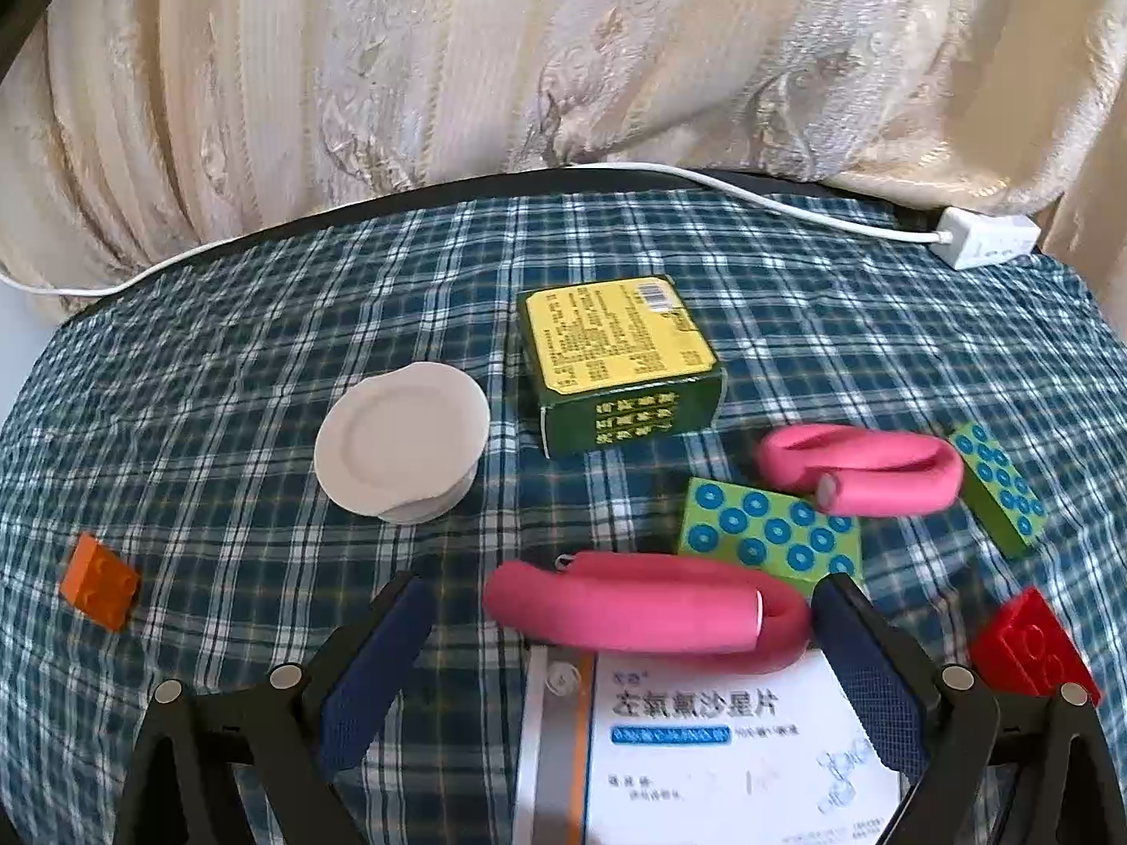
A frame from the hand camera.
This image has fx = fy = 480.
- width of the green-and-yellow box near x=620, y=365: 65 mm.
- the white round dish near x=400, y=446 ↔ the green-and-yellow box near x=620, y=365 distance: 81 mm.
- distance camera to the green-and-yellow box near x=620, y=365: 162 mm.
